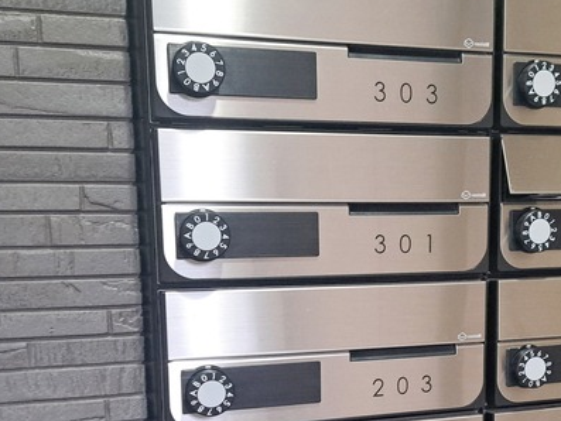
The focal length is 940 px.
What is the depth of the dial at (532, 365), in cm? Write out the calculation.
Edges: (531, 346), (531, 388)
Physical span ≈ 3.7 cm
Span in pixels = 388 - 346 = 42 px
Depth = focal length × physical span / span in pixels = 940 × 3.7 / 42 = 82.8 cm
